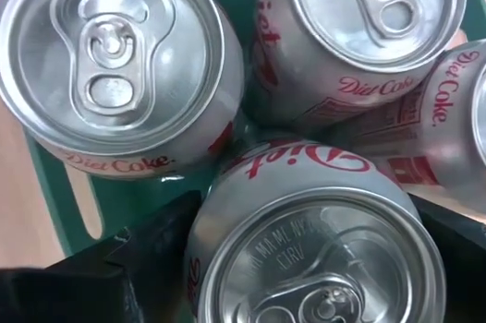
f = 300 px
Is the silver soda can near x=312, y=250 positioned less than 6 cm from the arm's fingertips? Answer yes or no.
Yes
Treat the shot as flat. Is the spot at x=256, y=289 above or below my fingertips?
Below
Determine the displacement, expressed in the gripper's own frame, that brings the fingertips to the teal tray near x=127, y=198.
Left: 9.7 cm, down: 3.0 cm and forward: 6.0 cm
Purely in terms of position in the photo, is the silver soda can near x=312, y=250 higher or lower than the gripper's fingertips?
Lower
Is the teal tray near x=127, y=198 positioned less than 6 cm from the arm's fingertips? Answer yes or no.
No
